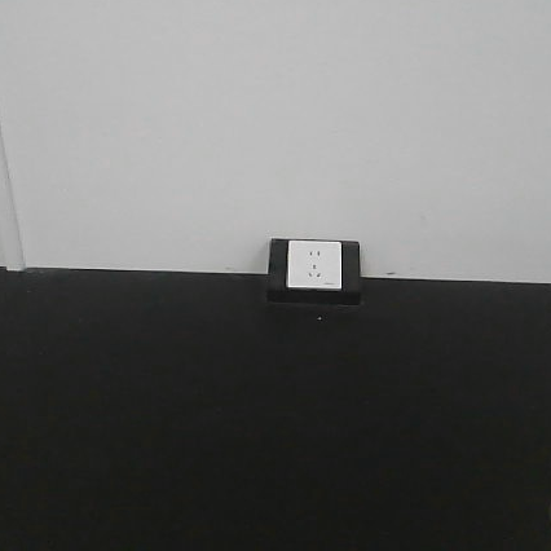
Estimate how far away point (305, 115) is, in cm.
96.5
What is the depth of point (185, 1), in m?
0.908
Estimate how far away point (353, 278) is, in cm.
99.8
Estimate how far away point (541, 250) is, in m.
1.046
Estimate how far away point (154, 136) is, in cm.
99.2
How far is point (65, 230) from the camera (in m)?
1.072
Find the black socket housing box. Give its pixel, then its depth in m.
(352, 290), 0.990 m
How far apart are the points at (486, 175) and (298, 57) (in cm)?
34.4
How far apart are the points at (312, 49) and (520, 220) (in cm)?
43.1
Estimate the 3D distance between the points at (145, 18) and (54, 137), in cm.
23.9
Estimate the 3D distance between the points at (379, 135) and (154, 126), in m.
0.346
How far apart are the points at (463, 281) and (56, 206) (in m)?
0.687
